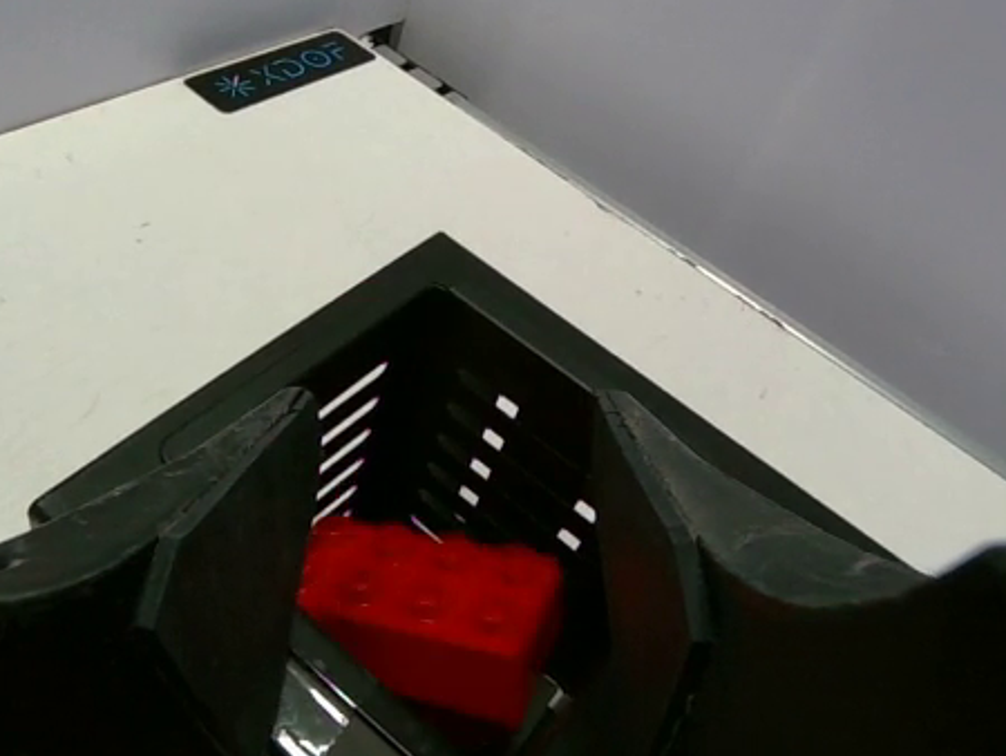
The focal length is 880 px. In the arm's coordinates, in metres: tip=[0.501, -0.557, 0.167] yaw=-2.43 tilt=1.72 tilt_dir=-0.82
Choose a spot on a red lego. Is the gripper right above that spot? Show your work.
Red lego: at (452, 620)
Where the gripper would land: (398, 563)
Gap right in the picture: about 0.012 m
Gap up in the picture: about -0.013 m
Picture right, in the arm's axes = (cos(yaw), sin(yaw)) = (cos(-2.43), sin(-2.43)) = (-0.757, -0.653)
Picture up, in the arm's axes = (-sin(yaw), cos(yaw)) = (0.653, -0.757)
Move = gap right * picture right + gap up * picture up = 0.012 * (-0.757, -0.653) + (-0.013) * (0.653, -0.757) = (-0.018, 0.002) m
New position = tip + move = (0.501, -0.557) + (-0.018, 0.002) = (0.483, -0.555) m
Distance to move = sqrt((-0.018)^2 + 0.002^2) = 0.018 m
Lined up (within 0.02 m)? 0.018 < 0.02, so yes
